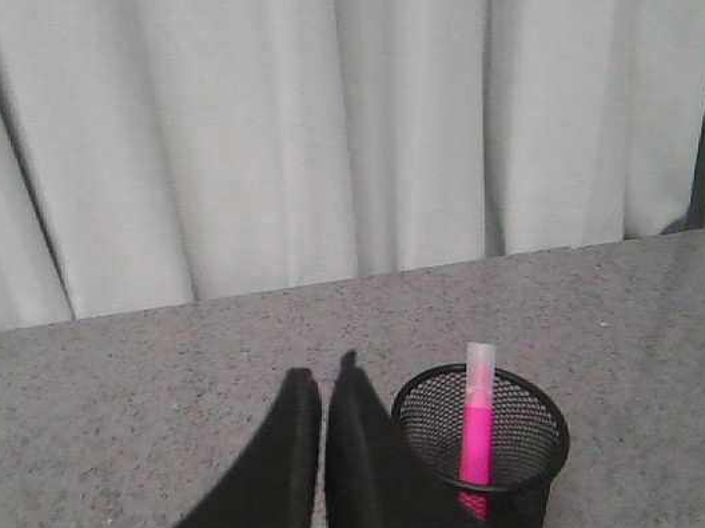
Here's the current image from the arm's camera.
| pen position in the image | (x=476, y=416) |
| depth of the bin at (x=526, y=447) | 367 mm |
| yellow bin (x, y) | not in this picture |
